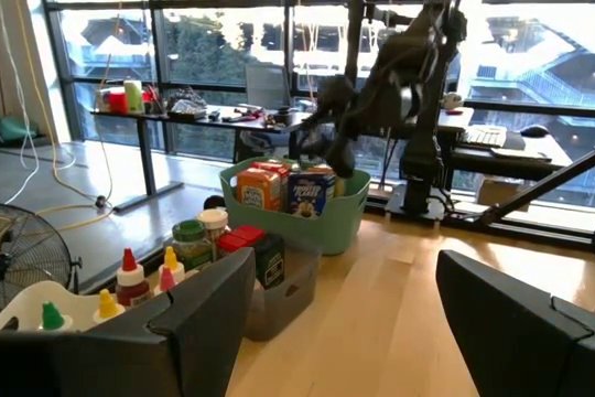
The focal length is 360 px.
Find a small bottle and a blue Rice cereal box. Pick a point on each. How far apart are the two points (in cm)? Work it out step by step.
Small bottle: pixel (133, 292), depth ~ 39.3 cm
Blue Rice cereal box: pixel (312, 185), depth ~ 66.7 cm
Gap in the image plane ~ 23.7 cm
Depth gap = 66.7 - 39.3 = 27.4 cm
Total distance = sqrt(gap in the image plane**2 + depth gap**2) = sqrt(23.7**2 + 27.4**2) = 36.2 cm
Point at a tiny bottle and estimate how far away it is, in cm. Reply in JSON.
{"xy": [57, 321], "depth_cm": 30.8}
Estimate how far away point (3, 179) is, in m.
3.380
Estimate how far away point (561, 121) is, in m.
2.913
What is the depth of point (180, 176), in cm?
364.3
